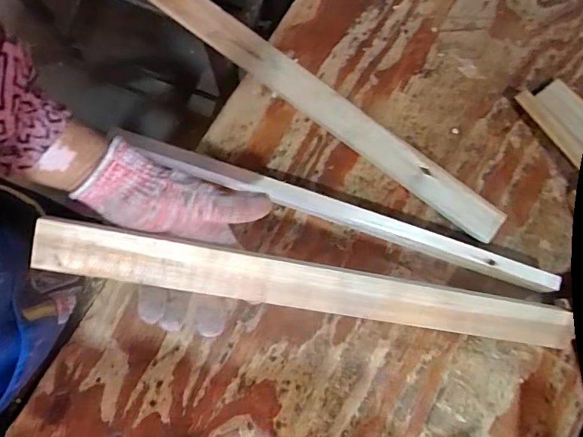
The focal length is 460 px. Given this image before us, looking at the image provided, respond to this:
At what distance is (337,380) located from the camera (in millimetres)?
485

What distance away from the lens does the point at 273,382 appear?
0.483m

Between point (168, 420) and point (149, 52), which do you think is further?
point (149, 52)

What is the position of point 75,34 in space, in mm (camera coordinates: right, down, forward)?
(-562, -478, 1208)

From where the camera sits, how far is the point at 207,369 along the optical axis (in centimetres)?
48.2

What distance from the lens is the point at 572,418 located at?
487mm

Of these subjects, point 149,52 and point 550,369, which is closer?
point 550,369

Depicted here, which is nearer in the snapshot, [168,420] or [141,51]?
[168,420]

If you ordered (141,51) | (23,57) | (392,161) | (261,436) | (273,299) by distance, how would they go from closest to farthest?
(23,57) < (273,299) < (261,436) < (392,161) < (141,51)

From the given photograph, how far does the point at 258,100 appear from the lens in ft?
1.782

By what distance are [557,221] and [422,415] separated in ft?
0.862

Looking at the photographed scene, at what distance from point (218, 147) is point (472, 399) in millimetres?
386

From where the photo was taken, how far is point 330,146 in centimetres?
53.6

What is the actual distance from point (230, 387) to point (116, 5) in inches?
44.22

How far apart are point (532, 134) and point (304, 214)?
0.284 metres

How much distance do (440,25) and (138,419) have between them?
563 mm

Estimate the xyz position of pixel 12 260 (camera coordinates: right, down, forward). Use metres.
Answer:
(-0.237, 0.036, 0.394)

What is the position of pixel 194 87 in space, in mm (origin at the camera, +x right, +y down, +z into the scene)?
(-248, -337, 1193)

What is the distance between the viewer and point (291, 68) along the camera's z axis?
1.769 feet

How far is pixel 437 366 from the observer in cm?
49.1

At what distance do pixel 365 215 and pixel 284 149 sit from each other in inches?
4.84

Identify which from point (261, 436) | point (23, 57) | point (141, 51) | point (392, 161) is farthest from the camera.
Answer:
point (141, 51)

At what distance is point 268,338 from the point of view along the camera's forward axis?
491 millimetres
